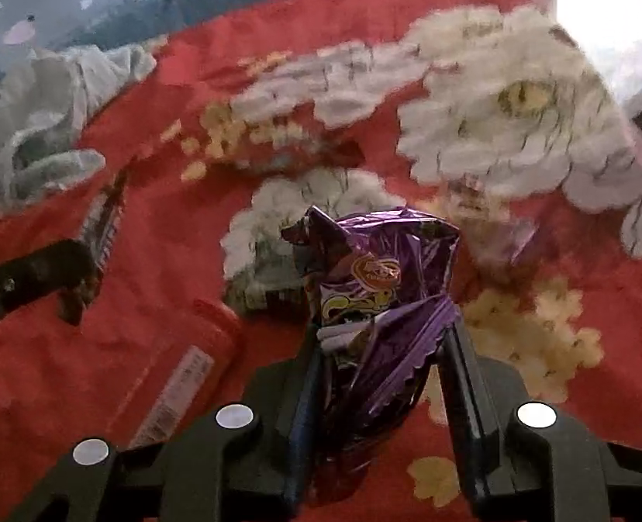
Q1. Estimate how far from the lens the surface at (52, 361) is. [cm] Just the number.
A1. 24.0

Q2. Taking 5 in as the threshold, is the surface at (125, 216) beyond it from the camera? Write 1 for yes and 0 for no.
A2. 1

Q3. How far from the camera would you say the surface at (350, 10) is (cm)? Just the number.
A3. 50.8

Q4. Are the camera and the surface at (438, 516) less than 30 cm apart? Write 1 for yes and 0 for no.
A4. 1

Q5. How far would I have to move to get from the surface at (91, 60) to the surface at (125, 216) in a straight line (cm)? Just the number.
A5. 28.9

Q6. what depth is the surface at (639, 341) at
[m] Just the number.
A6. 0.155

